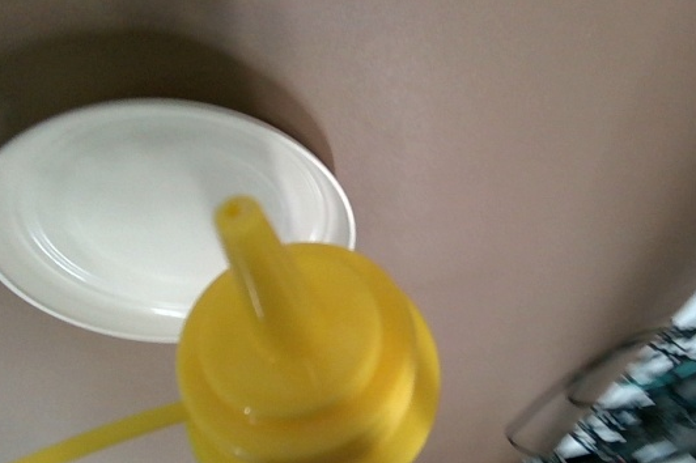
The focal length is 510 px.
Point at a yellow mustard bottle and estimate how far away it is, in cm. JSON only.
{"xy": [310, 369], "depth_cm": 8.0}
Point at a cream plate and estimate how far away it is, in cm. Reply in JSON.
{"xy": [92, 205], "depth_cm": 27.9}
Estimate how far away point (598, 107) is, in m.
0.314
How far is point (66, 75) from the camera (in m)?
0.221
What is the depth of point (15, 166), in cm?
23.6
